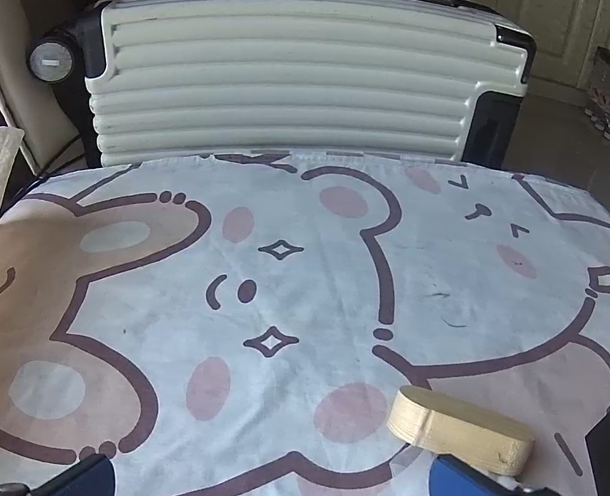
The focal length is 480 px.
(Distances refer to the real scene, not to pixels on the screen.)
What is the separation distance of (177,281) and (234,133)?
0.205 m

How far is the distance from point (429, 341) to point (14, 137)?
38.6cm

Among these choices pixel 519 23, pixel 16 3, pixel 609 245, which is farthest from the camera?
pixel 519 23

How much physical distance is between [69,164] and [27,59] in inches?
6.01

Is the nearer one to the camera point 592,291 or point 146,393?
point 146,393

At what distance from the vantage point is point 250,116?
0.497 meters

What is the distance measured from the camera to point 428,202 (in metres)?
0.479

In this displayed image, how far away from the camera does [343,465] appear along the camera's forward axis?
0.857 feet

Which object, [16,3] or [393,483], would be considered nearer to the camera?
[393,483]

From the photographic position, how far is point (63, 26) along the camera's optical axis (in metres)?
0.412

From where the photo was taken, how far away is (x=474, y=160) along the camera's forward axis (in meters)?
0.555

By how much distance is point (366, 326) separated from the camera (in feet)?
1.138

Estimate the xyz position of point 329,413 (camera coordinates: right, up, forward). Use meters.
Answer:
(0.016, -0.104, 0.288)

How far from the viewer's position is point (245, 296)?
0.363 m

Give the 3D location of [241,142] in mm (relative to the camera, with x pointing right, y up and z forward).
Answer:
(-68, 118, 516)

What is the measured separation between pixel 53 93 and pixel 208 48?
188 millimetres

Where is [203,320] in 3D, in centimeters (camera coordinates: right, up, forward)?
(-7.5, -5.3, 34.3)

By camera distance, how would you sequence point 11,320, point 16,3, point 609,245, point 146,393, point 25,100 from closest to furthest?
point 146,393
point 11,320
point 16,3
point 25,100
point 609,245

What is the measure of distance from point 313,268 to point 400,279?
0.072 metres

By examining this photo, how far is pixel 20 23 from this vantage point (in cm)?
38.2

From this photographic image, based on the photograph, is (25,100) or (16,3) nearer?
(16,3)

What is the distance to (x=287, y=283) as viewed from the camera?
0.376 m

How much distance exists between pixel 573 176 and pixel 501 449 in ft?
3.121
